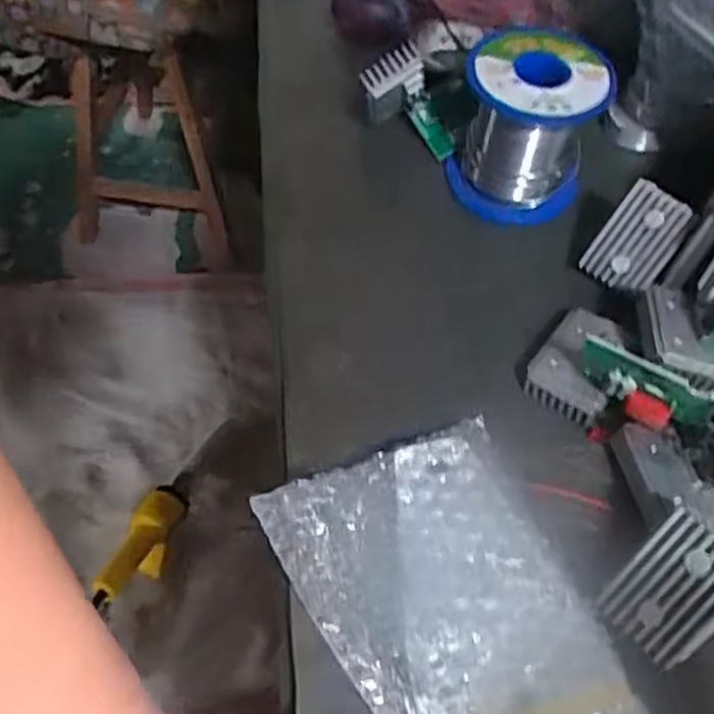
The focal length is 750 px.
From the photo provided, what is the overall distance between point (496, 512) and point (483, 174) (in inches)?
7.23

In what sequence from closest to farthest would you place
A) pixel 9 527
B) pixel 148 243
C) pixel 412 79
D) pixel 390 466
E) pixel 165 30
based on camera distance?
1. pixel 9 527
2. pixel 390 466
3. pixel 412 79
4. pixel 165 30
5. pixel 148 243

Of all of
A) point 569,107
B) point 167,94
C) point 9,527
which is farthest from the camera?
point 167,94

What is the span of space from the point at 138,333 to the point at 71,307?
12.6 centimetres

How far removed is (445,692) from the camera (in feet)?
0.746

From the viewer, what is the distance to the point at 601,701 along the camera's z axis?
0.740 ft

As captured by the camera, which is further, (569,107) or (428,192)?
(428,192)

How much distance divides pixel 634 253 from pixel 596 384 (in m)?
0.072

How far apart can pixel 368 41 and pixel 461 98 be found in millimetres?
82

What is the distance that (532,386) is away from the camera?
0.312 m

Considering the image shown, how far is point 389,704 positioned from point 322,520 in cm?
6.2

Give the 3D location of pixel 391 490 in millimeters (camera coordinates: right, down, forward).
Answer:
(12, 48, 272)

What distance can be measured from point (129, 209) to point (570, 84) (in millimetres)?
1229

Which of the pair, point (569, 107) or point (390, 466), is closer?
point (390, 466)

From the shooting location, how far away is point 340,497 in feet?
0.873

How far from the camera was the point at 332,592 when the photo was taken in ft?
0.795

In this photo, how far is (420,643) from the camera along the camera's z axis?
23.4 centimetres

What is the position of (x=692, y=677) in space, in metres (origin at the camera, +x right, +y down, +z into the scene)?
(0.112, 0.107, 0.250)

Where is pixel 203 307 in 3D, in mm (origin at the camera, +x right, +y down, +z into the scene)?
(-279, -90, 1361)

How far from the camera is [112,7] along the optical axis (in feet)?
3.263

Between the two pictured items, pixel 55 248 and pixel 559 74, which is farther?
pixel 55 248

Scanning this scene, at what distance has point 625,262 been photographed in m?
0.336

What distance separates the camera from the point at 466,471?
27.9 cm
